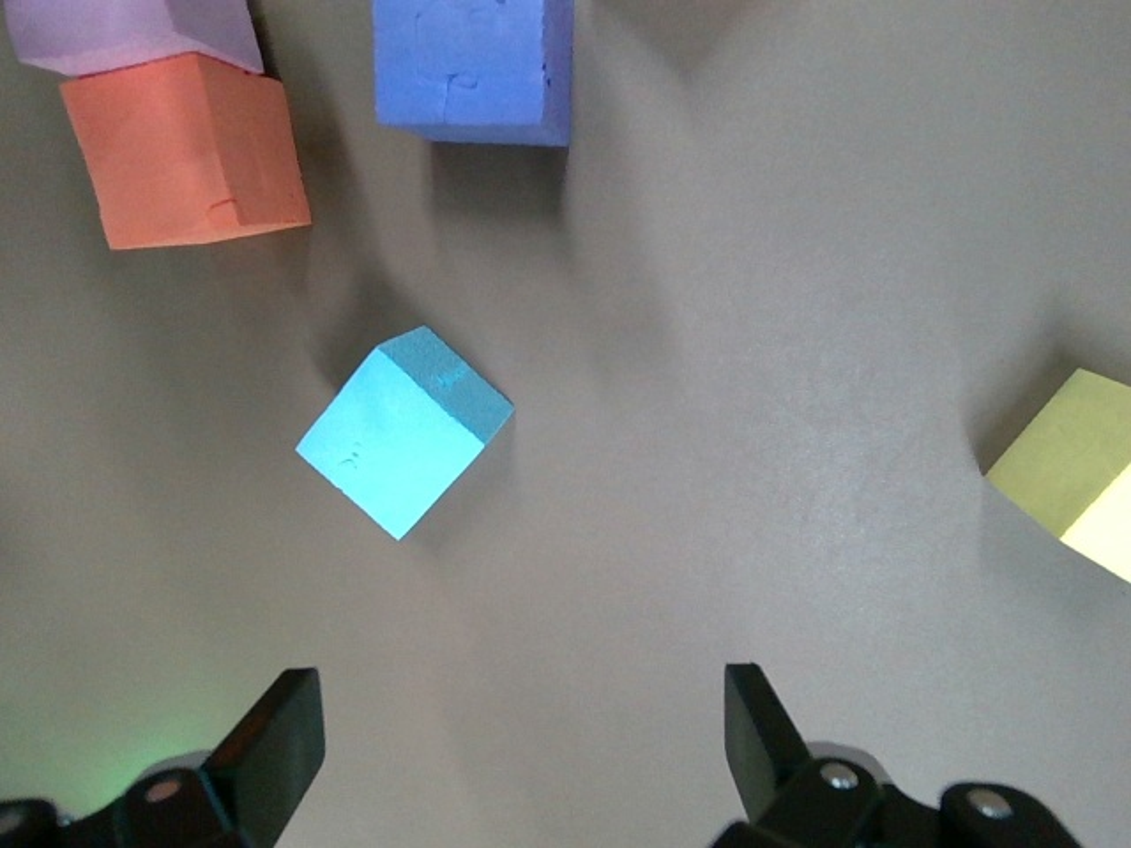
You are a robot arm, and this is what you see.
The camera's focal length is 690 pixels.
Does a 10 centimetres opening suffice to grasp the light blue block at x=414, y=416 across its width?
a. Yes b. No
a. Yes
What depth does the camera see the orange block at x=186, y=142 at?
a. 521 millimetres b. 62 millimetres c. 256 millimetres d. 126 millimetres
c. 256 millimetres
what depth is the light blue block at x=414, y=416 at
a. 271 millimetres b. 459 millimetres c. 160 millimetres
a. 271 millimetres
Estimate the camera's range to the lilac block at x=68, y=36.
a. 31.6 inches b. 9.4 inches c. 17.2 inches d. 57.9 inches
b. 9.4 inches
